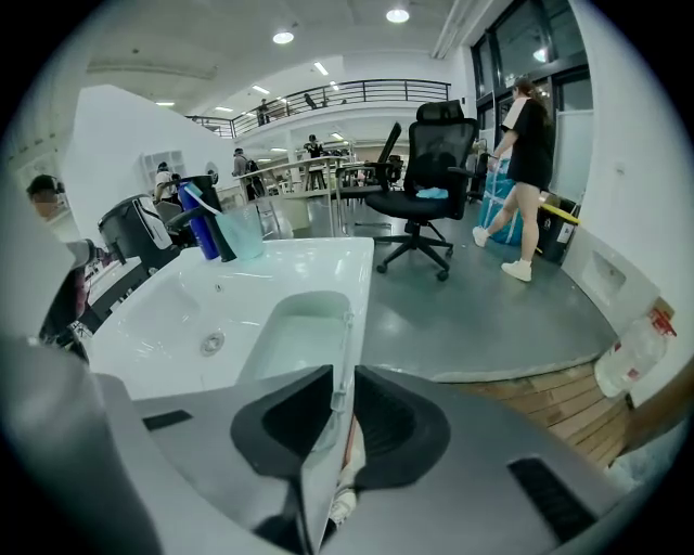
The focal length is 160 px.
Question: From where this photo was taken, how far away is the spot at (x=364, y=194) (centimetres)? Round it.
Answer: Roughly 119 centimetres.

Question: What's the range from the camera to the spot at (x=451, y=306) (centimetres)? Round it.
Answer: Roughly 78 centimetres.

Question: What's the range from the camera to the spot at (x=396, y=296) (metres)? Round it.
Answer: Roughly 0.88 metres.

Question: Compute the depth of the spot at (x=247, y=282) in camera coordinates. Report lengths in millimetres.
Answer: Roughly 239 millimetres.

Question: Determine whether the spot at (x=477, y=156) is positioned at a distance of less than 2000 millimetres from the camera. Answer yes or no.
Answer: No.

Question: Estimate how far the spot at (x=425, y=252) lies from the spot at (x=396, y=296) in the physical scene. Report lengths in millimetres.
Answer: Roughly 397 millimetres.

